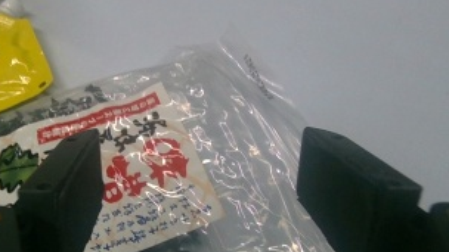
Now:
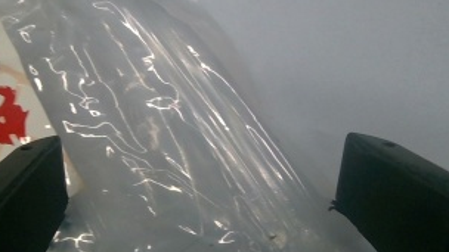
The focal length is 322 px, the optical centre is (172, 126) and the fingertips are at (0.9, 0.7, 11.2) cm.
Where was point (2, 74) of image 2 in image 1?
[169, 130]
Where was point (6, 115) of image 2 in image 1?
[173, 159]
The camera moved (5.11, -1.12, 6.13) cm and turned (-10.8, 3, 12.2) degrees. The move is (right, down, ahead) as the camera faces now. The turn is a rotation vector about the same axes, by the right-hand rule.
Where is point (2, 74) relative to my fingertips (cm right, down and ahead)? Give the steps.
In image 1: (169, 130)
Lens distortion: small
With the camera's turn undone = (169, 130) rotated by (10.8, -3, -12.2) degrees = (146, 71)
Disparity in x = 146 - 2 = 144 px
Pixels from centre = 146 - 172 = -26 px
Depth = (focal length · move right - pixels from centre · move ahead) / disparity = (322 · 5.11 - (-26) · 6.13) / 144 = (1645.42 - (-159.38)) / 144 = 1804.8 / 144 = 12.5 cm
Right of the camera = (x - centre x) · depth / focal length = (2 - 172) · 12.5 / 322 = -6.6 cm
Down from the camera = (y - centre y) · depth / focal length = (74 - 126) · 12.5 / 322 = -2.0 cm
Offset = (right, down, depth) - fingertips = (-6.6, -2.0, 12.5) - (0.9, 0.7, 11.2) = (-7.5, -2.7, 1.3) cm
Between the fingers? no
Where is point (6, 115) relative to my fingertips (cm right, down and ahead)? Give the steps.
In image 1: (173, 159)
Lens distortion: small
With the camera's turn undone = (173, 159) rotated by (10.8, -3, -12.2) degrees = (157, 99)
Disparity in x = 157 - 6 = 151 px
Pixels from centre = 157 - 172 = -15 px
Depth = (focal length · move right - pixels from centre · move ahead) / disparity = (322 · 5.11 - (-15) · 6.13) / 151 = (1645.42 - (-91.95)) / 151 = 1737.37 / 151 = 11.5 cm
Right of the camera = (x - centre x) · depth / focal length = (6 - 172) · 11.5 / 322 = -5.9 cm
Down from the camera = (y - centre y) · depth / focal length = (115 - 126) · 11.5 / 322 = -0.4 cm
Offset = (right, down, depth) - fingertips = (-5.9, -0.4, 11.5) - (0.9, 0.7, 11.2) = (-6.8, -1.1, 0.3) cm
Between the fingers? no
